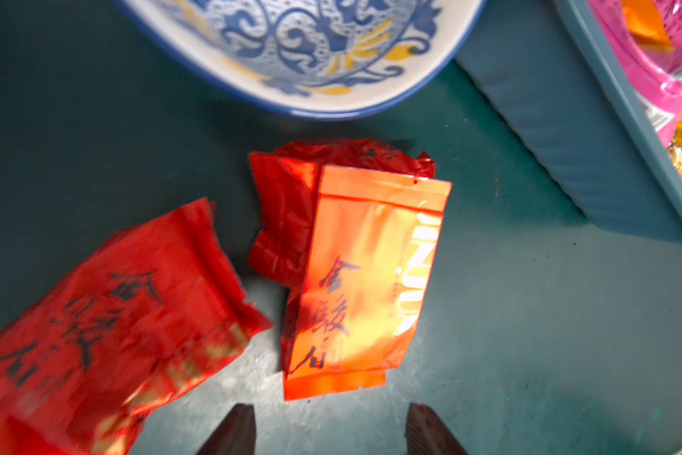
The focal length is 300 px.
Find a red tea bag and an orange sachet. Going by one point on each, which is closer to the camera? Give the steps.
Red tea bag: at (143, 323), depth ≈ 10.1 cm
Orange sachet: at (353, 308), depth ≈ 12.3 cm
Comparison: 10.1 < 12.3
Closer: red tea bag
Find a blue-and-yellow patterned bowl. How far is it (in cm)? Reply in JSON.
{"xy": [323, 54], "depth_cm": 11.4}
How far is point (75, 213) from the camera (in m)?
0.107
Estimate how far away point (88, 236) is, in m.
0.110
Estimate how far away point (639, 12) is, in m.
0.133
